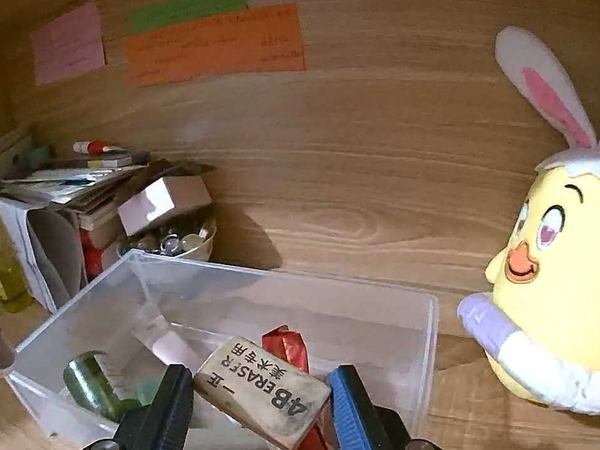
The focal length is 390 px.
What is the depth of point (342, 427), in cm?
10.2
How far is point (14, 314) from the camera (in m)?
0.41
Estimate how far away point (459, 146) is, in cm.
28.8
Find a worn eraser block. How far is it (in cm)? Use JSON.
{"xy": [277, 401], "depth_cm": 11.7}
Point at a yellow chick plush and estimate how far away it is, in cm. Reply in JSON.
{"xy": [574, 318], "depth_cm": 16.9}
